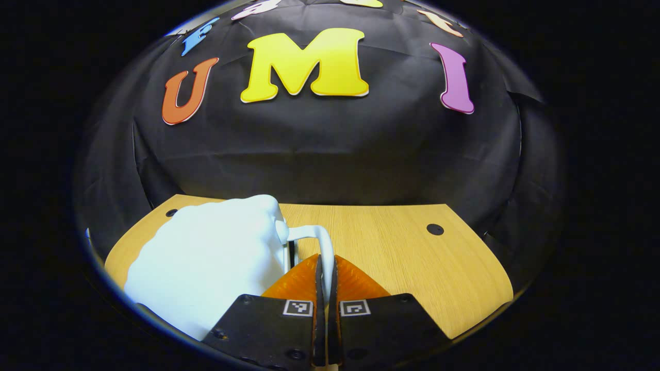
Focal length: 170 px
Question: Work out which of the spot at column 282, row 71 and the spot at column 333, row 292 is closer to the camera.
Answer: The spot at column 333, row 292

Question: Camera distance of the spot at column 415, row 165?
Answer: 39.6 cm

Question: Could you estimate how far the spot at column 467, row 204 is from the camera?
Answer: 43.5 cm

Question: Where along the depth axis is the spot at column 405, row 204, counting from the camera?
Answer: 46.2 cm

